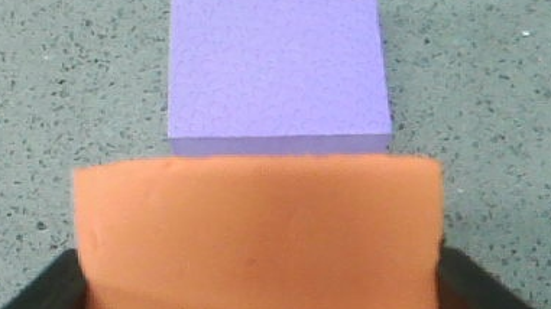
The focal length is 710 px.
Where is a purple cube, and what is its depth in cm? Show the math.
Location: (276, 62)
Edge pixels: (171, 57), (381, 53)
Apparent size = √((381 - 171)² + (57 - 53)²) = 210 px
Physical size ≈ 5.9 cm
Distance = focal length × physical size / apparent size = 710 × 5.9 / 210 = 19.9 cm
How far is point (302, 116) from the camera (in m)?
0.19
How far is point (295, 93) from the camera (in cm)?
19.4
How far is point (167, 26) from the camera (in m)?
0.28
